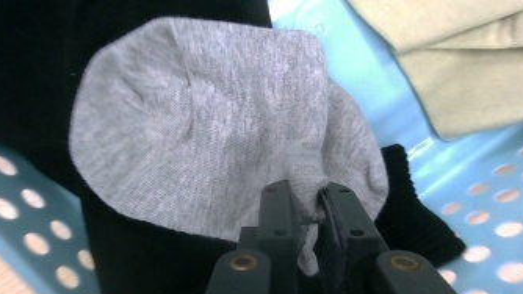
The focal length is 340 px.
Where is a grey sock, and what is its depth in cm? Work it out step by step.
Location: (155, 133)
Edge pixels: (74, 113), (377, 149)
Apparent size = sqrt((377 - 74)^2 + (149 - 113)^2) = 305 px
True size: about 10.9 cm
Distance from the camera = focal length * true size / apparent size = 340 * 10.9 / 305 = 12.2 cm
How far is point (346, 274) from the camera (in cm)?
7.8
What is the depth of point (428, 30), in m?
0.15
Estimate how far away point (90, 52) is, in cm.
11.9
